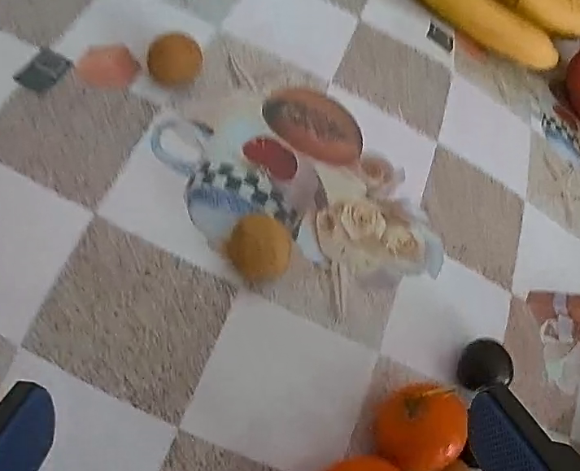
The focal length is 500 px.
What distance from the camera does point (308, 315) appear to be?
205 millimetres

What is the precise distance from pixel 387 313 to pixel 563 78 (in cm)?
27.9

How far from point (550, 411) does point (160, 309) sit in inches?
8.01

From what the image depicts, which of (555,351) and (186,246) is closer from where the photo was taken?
(186,246)

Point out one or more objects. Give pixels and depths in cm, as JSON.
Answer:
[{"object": "oranges", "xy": [421, 428], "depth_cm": 17.0}]

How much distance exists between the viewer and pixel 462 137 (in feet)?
0.889

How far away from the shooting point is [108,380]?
0.552 ft

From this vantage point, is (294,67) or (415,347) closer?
(415,347)

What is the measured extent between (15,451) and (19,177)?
0.447 feet

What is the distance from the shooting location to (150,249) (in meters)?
0.192

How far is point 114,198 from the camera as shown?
0.639 ft

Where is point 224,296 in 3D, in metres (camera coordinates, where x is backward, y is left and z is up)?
(-0.196, 0.026, -0.024)

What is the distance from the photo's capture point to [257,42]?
9.78 inches

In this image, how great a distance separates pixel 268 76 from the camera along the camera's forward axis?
0.243m

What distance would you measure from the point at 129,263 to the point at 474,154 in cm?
19.6

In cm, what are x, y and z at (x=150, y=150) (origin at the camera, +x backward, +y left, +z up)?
(-20.8, 6.0, 3.7)

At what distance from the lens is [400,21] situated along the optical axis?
294mm

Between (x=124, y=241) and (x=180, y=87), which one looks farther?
(x=180, y=87)
